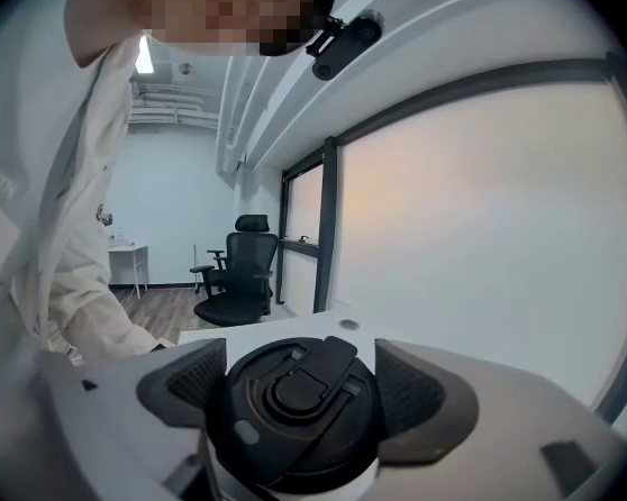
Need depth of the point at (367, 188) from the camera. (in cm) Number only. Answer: 106.3
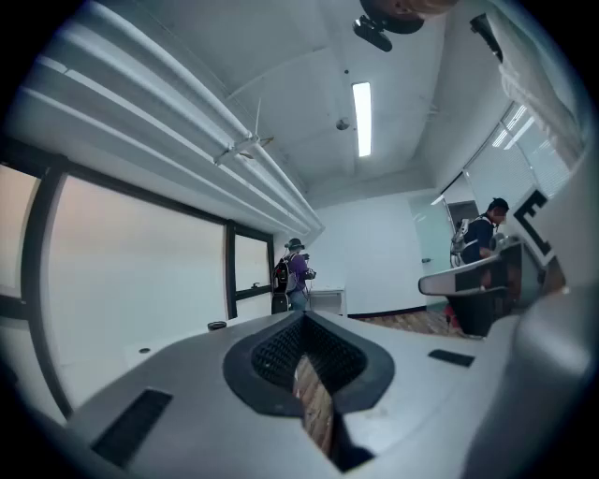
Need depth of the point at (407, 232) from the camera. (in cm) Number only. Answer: 262.4
